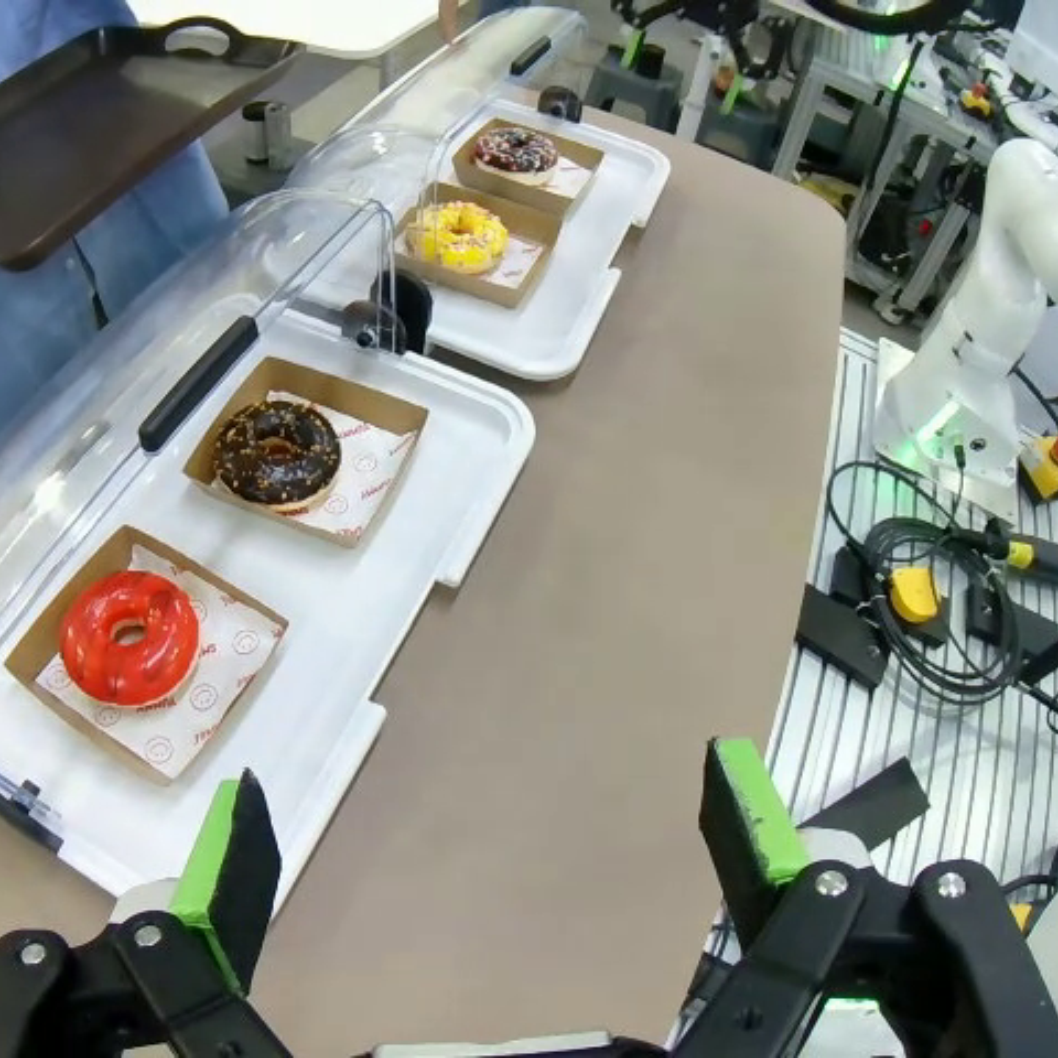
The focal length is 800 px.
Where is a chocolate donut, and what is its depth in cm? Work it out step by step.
Pixel: (276, 450)
Edge pixels: (217, 457), (340, 457)
Span in the image = 340 - 217 = 123 px
Actual span ~ 9.0 cm
Distance = focal length * actual span / span in the image = 800 * 9.0 / 123 = 58.5 cm
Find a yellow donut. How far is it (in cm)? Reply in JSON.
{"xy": [463, 236], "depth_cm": 72.1}
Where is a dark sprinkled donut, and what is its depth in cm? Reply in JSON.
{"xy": [512, 148], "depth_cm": 80.9}
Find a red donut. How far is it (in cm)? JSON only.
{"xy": [131, 633], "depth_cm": 49.2}
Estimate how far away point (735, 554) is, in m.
0.592
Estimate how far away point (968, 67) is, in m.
1.928
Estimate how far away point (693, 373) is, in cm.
69.4
